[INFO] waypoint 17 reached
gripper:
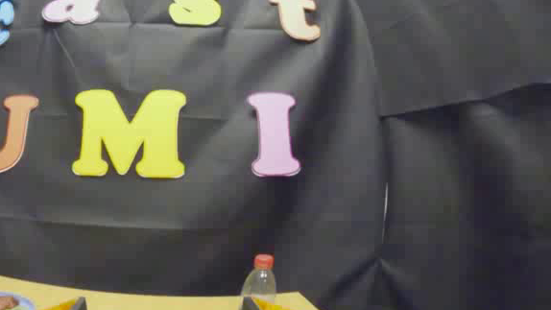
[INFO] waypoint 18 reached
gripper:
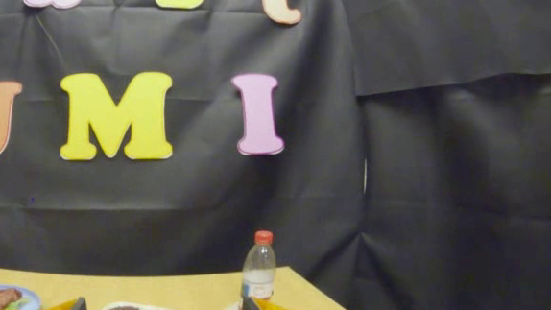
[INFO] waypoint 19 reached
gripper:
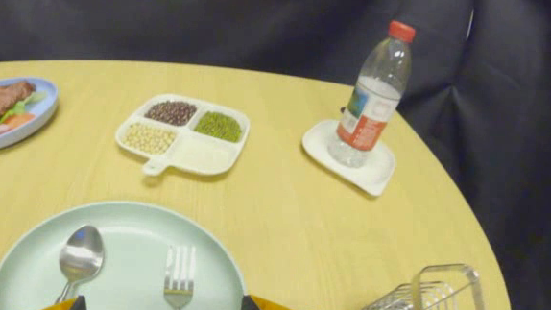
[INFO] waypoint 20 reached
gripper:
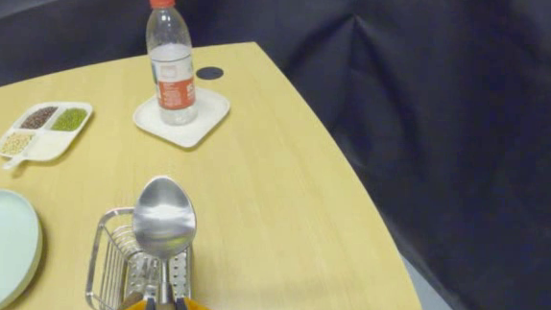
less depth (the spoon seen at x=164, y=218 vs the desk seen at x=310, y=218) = spoon
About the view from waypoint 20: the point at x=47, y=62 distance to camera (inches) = 26
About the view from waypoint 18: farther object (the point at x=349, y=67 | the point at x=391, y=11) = point at x=349, y=67
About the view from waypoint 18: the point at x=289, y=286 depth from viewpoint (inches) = 29
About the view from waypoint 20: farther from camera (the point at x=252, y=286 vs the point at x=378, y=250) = point at x=378, y=250
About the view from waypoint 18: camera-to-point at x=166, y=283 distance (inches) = 27
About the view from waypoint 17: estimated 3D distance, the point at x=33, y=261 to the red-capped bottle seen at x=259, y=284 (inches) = 29
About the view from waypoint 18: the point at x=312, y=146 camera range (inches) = 43
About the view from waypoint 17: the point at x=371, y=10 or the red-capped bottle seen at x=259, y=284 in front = red-capped bottle seen at x=259, y=284
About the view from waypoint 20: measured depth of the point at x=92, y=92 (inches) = 21
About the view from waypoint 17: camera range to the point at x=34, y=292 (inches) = 20
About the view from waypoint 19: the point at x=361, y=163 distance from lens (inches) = 17
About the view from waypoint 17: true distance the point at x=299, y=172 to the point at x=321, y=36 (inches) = 23
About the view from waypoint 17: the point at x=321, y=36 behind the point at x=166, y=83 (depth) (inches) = 8
